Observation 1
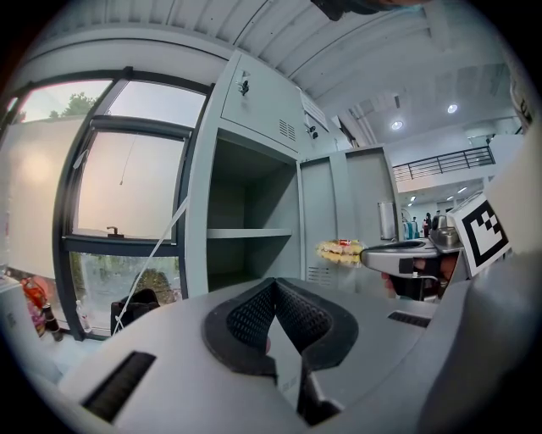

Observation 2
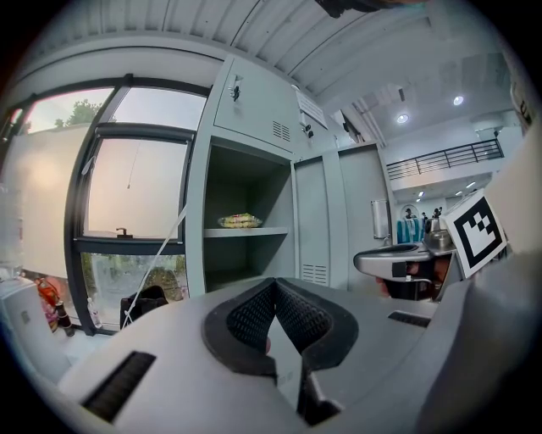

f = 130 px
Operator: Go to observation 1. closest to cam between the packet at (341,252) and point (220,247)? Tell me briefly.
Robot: The packet at (341,252) is nearer.
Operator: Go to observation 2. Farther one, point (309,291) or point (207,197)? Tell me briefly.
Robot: It's point (207,197).
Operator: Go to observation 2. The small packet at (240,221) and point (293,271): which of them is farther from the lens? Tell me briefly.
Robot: Point (293,271) is further away.
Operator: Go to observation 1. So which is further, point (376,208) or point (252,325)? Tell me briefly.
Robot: That would be point (376,208).
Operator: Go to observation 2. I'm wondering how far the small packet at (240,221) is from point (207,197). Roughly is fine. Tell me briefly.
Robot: 14 inches or so.
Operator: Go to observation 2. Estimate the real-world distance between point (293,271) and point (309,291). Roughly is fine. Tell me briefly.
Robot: About 13 inches.
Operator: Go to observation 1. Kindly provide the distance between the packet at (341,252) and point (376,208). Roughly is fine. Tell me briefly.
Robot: Best guess: 7 inches.
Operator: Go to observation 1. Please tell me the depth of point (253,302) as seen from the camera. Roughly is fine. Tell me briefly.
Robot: 3 inches, roughly.
